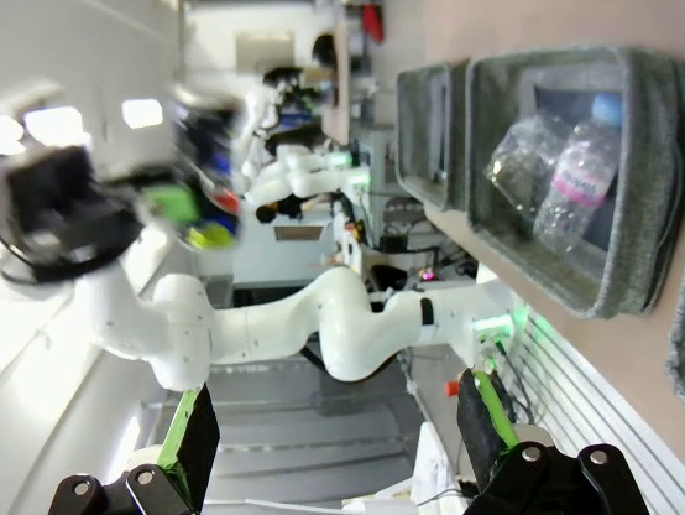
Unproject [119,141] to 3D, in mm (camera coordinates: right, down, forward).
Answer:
(-1910, -1014, 3481)

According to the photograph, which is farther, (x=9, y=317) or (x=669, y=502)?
(x=9, y=317)

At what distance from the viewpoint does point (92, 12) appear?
2818 millimetres

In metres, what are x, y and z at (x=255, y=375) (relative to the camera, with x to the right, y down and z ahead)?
(-0.896, 1.218, 4.497)

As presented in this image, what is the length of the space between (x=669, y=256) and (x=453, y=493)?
2.569 ft

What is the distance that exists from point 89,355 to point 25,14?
2.25 m

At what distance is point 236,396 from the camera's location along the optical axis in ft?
13.85

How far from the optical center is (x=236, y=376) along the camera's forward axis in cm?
445.9

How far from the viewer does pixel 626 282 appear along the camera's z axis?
30.9 cm

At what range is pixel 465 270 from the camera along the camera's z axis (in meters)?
2.71

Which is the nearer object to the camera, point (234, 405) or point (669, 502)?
point (669, 502)

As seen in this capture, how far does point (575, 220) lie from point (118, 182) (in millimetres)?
420

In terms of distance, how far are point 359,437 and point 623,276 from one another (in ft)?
12.83

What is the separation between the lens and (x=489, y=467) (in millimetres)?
103

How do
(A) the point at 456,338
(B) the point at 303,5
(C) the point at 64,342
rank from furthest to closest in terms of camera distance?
(B) the point at 303,5 > (C) the point at 64,342 > (A) the point at 456,338

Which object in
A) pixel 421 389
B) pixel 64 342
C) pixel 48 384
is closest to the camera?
pixel 48 384

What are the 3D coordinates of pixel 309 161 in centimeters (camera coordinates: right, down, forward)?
(-17.0, -50.5, 234.1)

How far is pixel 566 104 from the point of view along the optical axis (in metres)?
0.43

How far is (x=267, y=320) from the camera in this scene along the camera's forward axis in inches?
31.60

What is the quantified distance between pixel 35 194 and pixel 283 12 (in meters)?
5.78

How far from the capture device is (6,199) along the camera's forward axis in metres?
0.31

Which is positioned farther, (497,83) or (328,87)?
(328,87)

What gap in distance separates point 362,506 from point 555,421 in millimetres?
515
